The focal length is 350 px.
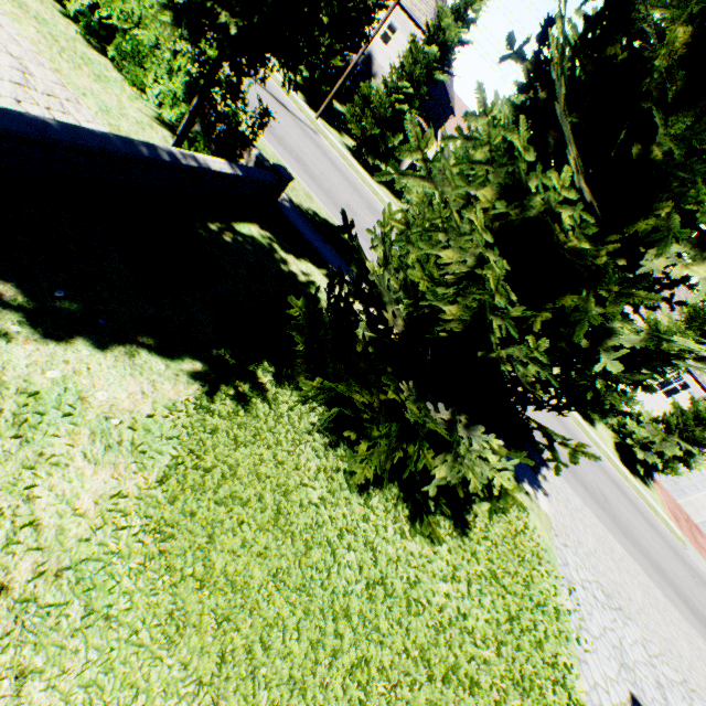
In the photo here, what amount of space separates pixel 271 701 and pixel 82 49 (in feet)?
36.7

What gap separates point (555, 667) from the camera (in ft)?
18.6

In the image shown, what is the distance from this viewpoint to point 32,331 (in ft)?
11.0

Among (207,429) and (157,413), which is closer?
(157,413)

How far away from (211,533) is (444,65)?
26.1 metres

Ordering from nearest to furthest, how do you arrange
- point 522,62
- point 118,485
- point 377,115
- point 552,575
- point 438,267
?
point 118,485, point 522,62, point 438,267, point 552,575, point 377,115

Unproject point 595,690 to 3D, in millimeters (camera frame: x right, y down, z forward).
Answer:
(4191, 5833, 6109)

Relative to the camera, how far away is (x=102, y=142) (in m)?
4.47

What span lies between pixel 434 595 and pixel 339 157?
20598mm

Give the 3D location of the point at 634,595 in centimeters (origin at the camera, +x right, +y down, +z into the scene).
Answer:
(810, 696, 1015)

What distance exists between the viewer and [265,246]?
24.8 feet

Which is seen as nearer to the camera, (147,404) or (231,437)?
(147,404)

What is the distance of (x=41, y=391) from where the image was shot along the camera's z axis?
3100 millimetres

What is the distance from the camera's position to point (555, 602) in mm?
6918

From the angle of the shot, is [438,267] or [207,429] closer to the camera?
[207,429]

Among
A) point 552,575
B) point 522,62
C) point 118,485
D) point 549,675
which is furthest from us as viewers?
point 552,575

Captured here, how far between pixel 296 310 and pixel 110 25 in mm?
9135

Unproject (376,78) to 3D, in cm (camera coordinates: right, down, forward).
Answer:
(187, -2156, 2777)

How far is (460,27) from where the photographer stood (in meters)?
19.0

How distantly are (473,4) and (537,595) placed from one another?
26.7 meters

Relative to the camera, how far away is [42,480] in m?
2.74

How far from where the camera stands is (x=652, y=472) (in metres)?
28.4

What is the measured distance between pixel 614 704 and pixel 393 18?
36.9 m
